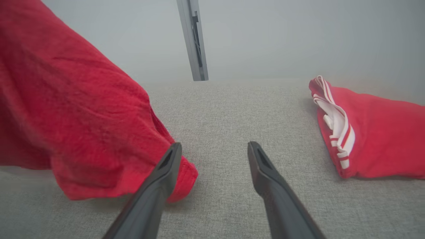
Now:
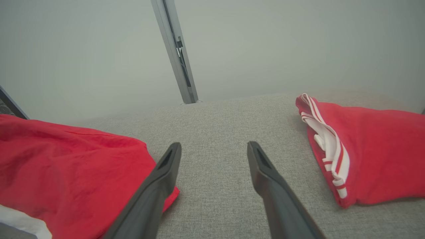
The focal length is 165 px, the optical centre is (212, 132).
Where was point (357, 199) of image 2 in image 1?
[357, 172]
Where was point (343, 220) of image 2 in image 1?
[342, 189]
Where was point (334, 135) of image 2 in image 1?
[343, 115]
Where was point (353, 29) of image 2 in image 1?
[374, 20]
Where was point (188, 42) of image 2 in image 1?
[204, 18]
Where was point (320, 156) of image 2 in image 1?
[327, 134]
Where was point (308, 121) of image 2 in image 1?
[319, 103]
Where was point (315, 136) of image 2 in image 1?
[325, 116]
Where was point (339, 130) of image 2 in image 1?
[348, 112]
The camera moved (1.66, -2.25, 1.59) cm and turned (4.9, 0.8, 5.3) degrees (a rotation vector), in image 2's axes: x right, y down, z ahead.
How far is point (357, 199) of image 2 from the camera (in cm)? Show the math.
In image 1: (357, 172)
Lens distortion: too large to triangulate
Depth by eye: about 15.4 cm
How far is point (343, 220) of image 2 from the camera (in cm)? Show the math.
In image 1: (342, 189)
Lens distortion: too large to triangulate
Depth by eye: about 15.4 cm
